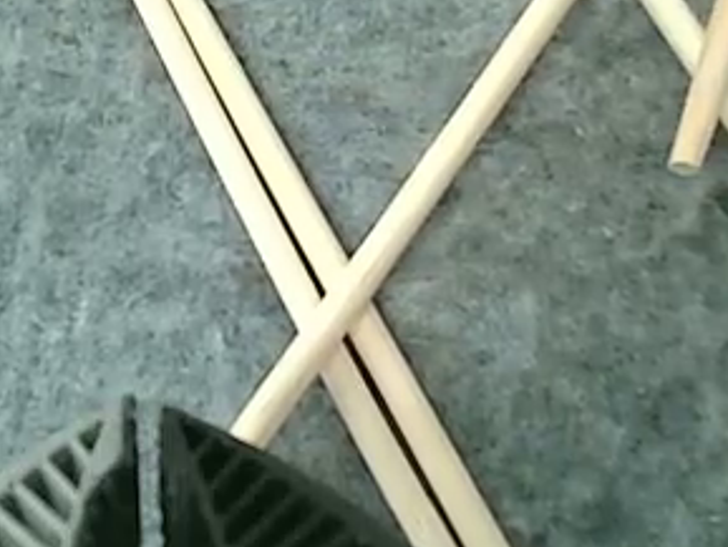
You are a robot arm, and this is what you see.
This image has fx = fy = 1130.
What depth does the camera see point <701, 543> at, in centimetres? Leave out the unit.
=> 17
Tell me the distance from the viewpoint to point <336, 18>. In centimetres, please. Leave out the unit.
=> 20
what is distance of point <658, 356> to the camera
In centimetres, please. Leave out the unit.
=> 18
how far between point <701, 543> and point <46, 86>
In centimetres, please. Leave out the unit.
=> 13
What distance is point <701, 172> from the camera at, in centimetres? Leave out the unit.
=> 19
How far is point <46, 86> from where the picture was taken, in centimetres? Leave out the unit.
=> 19
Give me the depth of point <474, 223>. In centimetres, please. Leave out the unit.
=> 19
